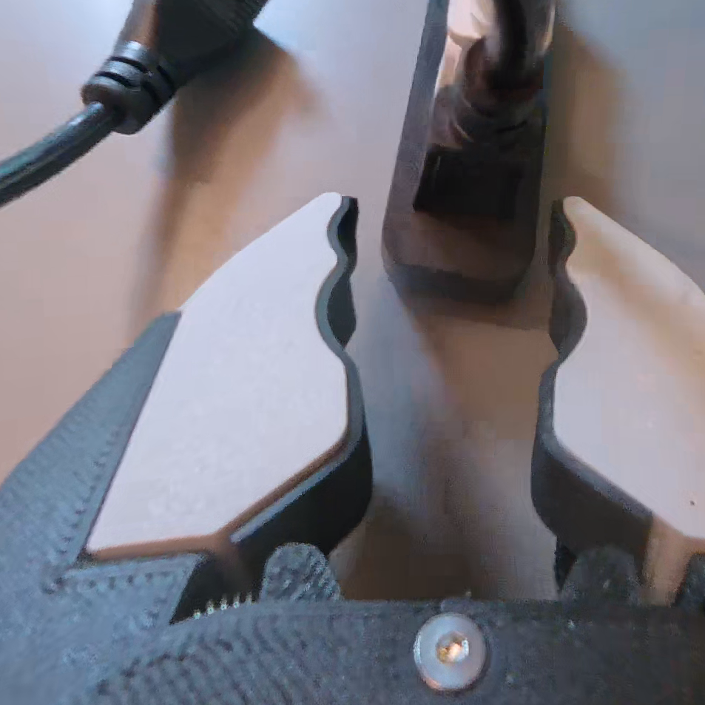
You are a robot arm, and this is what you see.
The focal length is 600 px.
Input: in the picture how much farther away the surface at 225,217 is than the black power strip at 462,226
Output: 4.3 cm
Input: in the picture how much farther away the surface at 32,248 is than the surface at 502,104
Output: 8.0 cm
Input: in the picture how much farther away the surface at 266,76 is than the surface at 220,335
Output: 9.2 cm
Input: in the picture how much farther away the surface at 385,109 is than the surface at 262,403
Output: 9.5 cm
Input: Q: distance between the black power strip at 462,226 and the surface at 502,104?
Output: 3.7 cm
